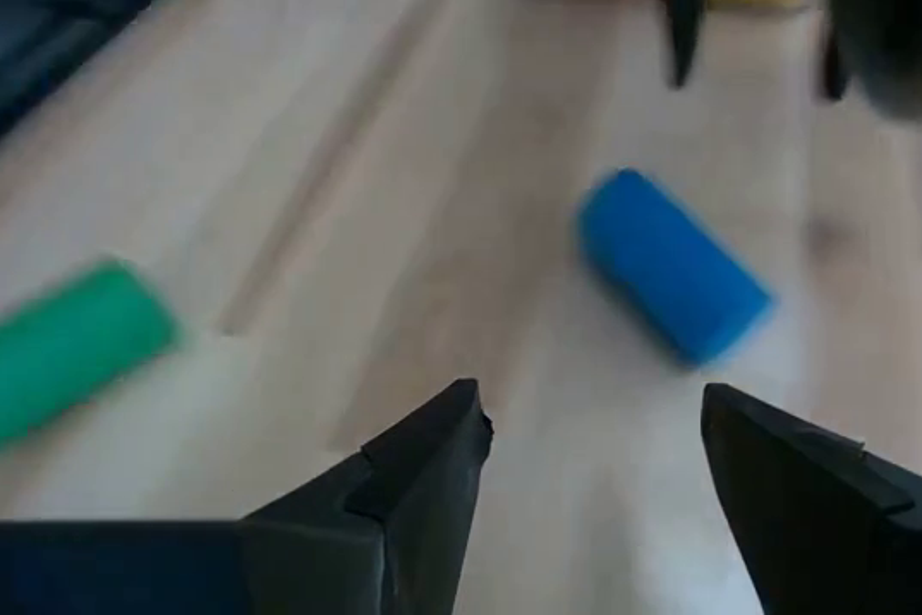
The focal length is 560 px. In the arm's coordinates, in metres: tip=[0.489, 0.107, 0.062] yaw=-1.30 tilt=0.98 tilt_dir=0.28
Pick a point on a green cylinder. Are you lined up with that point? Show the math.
Green cylinder: pixel (79, 334)
Spot straight below the gripper: (581, 497)
Gap right in the picture ~ -0.143 m
Gap up in the picture ~ 0.038 m
Picture right, in the arm's axes = (cos(yaw), sin(yaw)) = (cos(-1.30), sin(-1.30)) = (0.267, -0.964)
Picture up, in the arm's axes = (-sin(yaw), cos(yaw)) = (0.964, 0.267)
Move = gap right * picture right + gap up * picture up = -0.143 * (0.267, -0.964) + 0.038 * (0.964, 0.267) = (-0.002, 0.148) m
Goal = tip + move = (0.489, 0.107) + (-0.002, 0.148) = (0.487, 0.255) m
Length of the move = sqrt((-0.002)**2 + 0.148**2) = 0.148 m
Lined up (within 0.02 m)? 0.148 >= 0.02, so no
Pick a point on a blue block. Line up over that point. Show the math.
Blue block: pixel (648, 246)
Spot straight below the gripper: (581, 497)
Gap right in the picture ~ 0.021 m
Gap up in the picture ~ 0.068 m
Picture right, in the arm's axes = (cos(yaw), sin(yaw)) = (cos(-1.30), sin(-1.30)) = (0.267, -0.964)
Picture up, in the arm's axes = (-sin(yaw), cos(yaw)) = (0.964, 0.267)
Move = gap right * picture right + gap up * picture up = 0.021 * (0.267, -0.964) + 0.068 * (0.964, 0.267) = (0.071, -0.002) m
Goal = tip + move = (0.489, 0.107) + (0.071, -0.002) = (0.560, 0.105) m
Length of the move = sqrt(0.071**2 + (-0.002)**2) = 0.071 m
Lined up before the move (within 0.02 m)? 0.071 >= 0.02, so no
